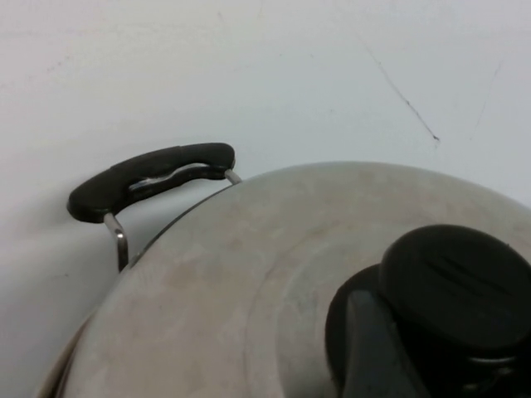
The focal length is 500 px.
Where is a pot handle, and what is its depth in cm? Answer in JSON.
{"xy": [152, 173], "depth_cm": 22.2}
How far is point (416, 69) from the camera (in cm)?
30.5
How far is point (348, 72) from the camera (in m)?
0.28
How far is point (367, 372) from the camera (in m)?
0.08
